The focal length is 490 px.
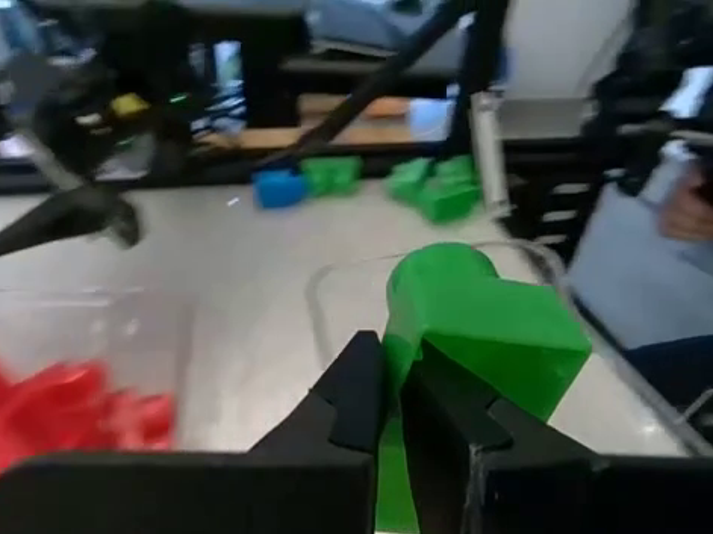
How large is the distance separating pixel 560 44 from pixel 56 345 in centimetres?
255.9

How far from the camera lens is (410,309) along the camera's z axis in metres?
0.096

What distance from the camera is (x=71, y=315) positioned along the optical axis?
0.396 metres

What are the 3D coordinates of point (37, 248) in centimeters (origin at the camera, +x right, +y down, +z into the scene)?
(-31.4, -1.8, 46.3)

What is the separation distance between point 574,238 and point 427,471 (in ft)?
2.446

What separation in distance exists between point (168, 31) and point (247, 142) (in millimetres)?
258

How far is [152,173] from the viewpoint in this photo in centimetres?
56.4

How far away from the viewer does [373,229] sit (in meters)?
0.542

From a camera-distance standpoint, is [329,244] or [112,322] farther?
[329,244]

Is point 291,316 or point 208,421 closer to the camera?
point 208,421

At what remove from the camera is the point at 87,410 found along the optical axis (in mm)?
254

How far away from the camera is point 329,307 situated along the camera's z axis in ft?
1.421

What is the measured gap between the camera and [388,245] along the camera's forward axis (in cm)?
51.7

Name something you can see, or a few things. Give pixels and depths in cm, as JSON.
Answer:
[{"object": "green block", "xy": [485, 336], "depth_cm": 8.9}]

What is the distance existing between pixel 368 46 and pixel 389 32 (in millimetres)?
86

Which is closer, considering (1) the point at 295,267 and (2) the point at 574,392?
(2) the point at 574,392

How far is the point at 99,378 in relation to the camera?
0.915 ft

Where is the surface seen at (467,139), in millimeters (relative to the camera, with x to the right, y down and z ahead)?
(136, -158, 617)
